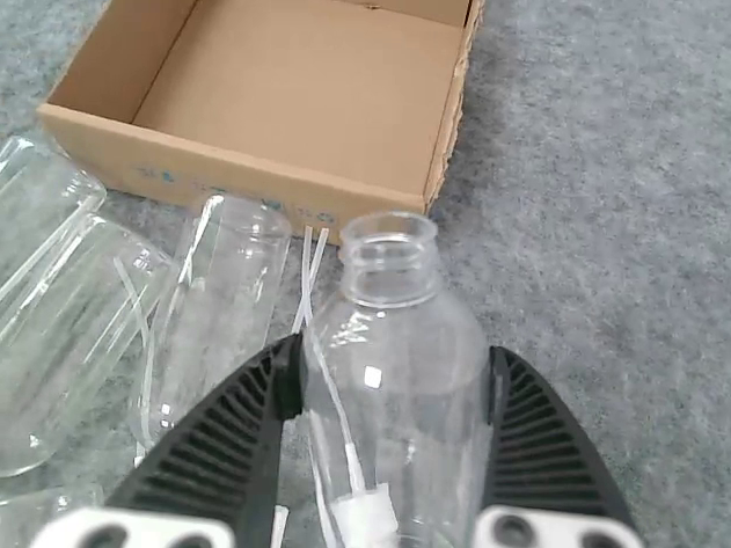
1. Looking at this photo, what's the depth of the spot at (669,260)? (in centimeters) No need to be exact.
Maybe 24 centimeters.
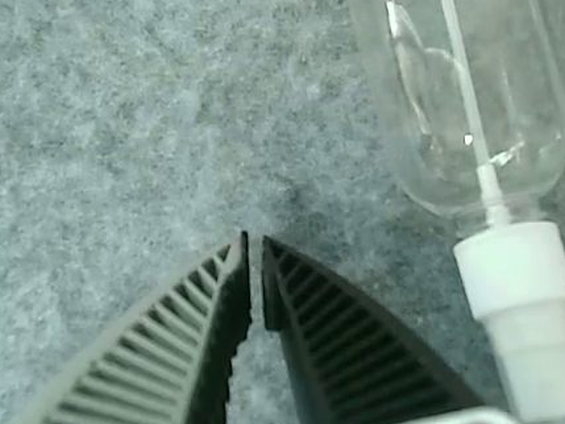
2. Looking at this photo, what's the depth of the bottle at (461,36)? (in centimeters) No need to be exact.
Maybe 15 centimeters.
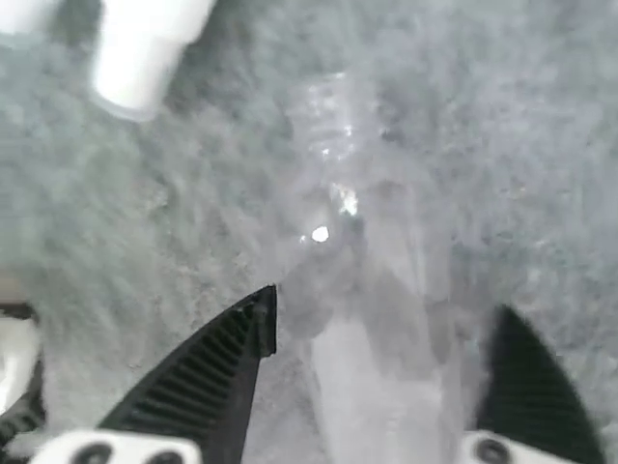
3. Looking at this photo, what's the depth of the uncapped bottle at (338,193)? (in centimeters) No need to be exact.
Maybe 13 centimeters.
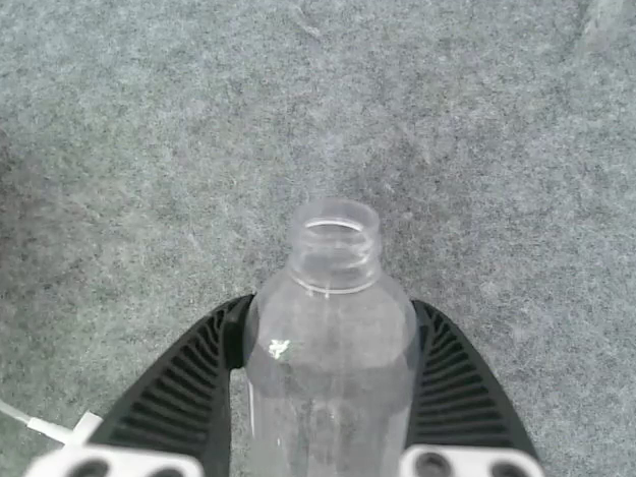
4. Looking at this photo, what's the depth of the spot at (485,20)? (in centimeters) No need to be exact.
Maybe 27 centimeters.
